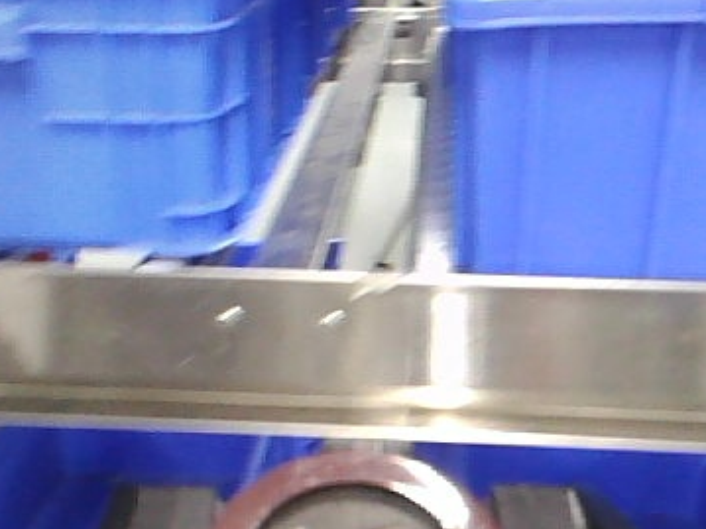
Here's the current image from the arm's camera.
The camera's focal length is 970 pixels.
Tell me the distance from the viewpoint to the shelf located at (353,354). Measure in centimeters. 52.5 cm
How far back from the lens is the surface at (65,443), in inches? 45.6 in
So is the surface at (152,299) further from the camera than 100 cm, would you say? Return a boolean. False
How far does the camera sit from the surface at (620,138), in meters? 0.478 m
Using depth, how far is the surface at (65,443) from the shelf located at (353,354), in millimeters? 737 mm
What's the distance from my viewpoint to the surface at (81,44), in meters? 0.513 m
